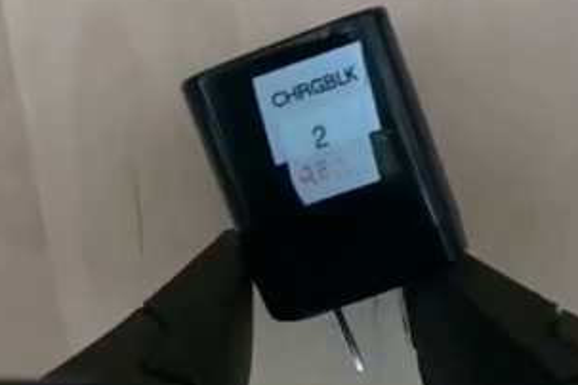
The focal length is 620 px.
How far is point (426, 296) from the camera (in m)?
0.091
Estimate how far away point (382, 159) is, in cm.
8.6
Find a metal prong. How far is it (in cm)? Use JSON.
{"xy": [355, 355], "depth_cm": 12.5}
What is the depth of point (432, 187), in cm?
8.6
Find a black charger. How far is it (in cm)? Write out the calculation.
Pixel: (306, 109)
Edge pixels: (282, 43), (371, 296)
Span in pixels = sqrt((371 - 282)^2 + (296 - 43)^2) = 268 px
Real span: about 3.8 cm
Depth = focal length * real span / span in pixels = 620 * 3.8 / 268 = 8.8 cm
